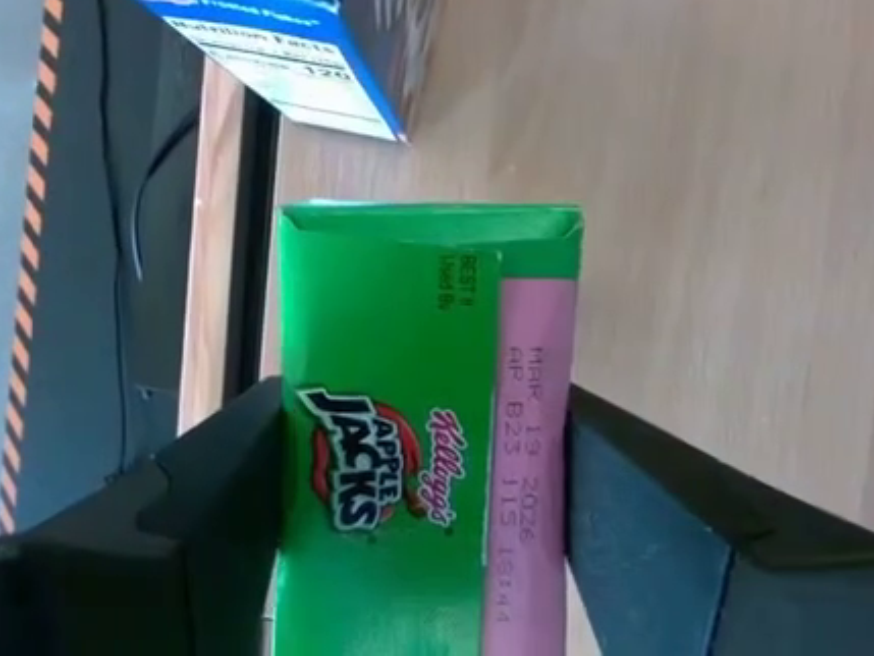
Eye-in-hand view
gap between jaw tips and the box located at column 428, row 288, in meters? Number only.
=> 0.032
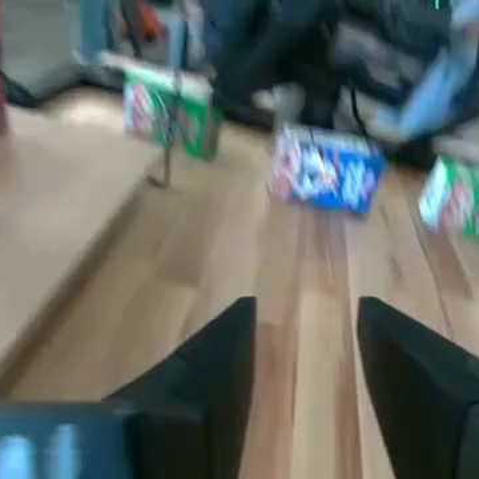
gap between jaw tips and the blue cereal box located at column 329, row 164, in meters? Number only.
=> 0.388
